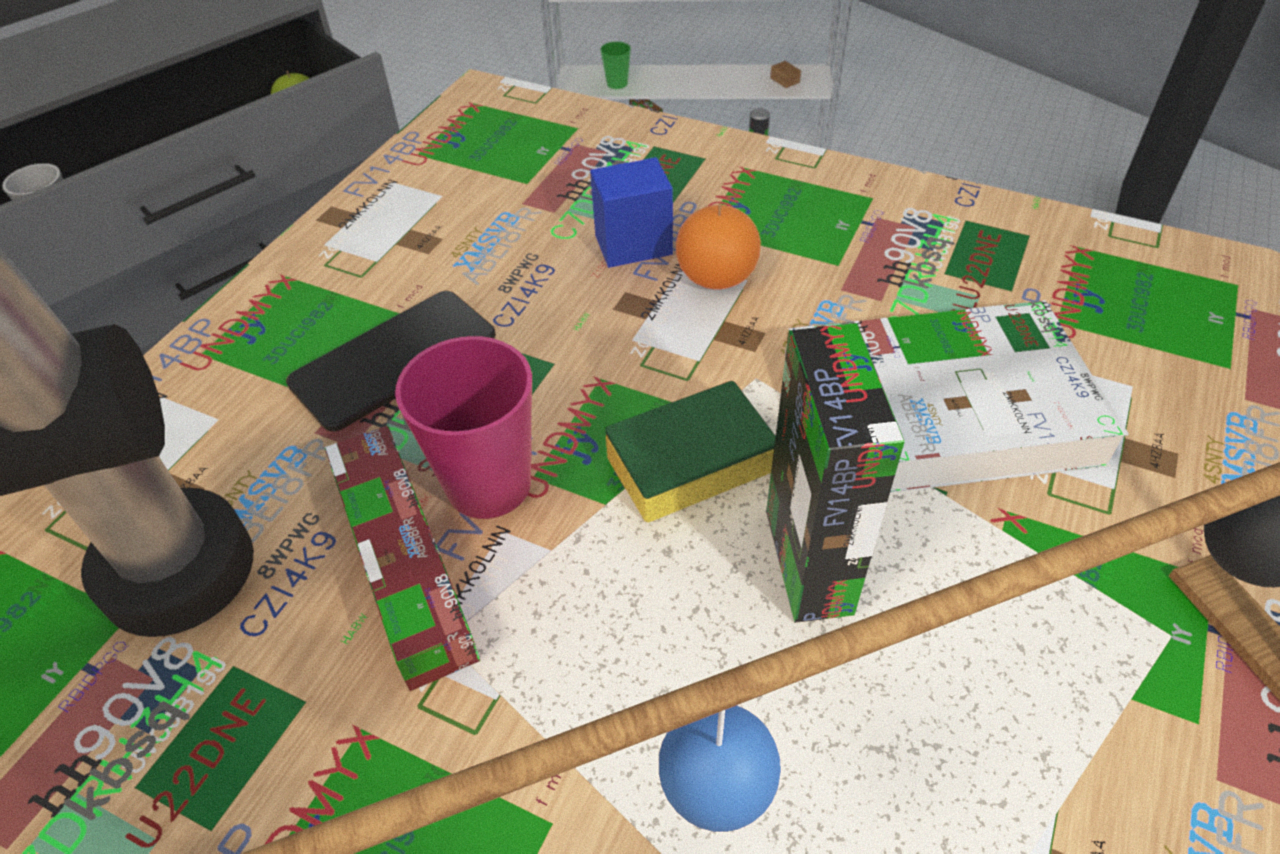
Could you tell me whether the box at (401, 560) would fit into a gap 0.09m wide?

Yep.

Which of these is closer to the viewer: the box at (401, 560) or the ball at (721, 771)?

The ball.

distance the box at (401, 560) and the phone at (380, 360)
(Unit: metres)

~0.216m.

